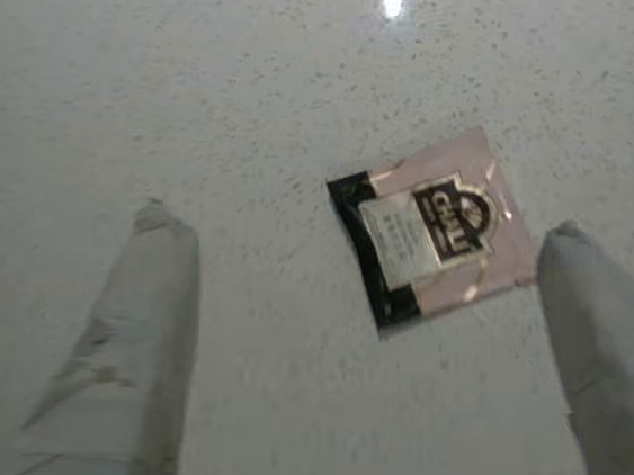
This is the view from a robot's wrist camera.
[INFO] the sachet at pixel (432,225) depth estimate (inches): 15
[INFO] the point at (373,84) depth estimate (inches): 17
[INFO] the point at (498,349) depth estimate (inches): 14
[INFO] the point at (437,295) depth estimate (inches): 15
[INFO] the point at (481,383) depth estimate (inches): 14
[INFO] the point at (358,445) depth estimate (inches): 14
